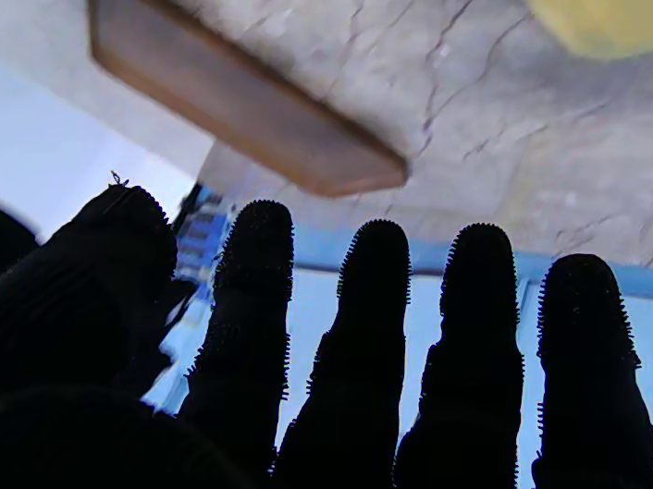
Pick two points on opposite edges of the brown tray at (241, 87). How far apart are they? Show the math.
True size ≈ 31.1 cm
Edges: (86, 1), (375, 191)
Size in pixels = sqrt((375 - 86)^2 + (191 - 1)^2) = 346 px
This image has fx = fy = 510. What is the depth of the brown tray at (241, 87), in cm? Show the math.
Depth = focal length * true size / size in pixels = 510 * 31.1 / 346 = 45.8 cm
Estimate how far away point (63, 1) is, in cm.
46.6
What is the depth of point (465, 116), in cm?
34.6
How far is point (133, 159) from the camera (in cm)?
109.8
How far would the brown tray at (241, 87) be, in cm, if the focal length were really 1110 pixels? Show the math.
Depth = focal length * true size / size in pixels = 1110 * 31.1 / 346 = 99.8 cm
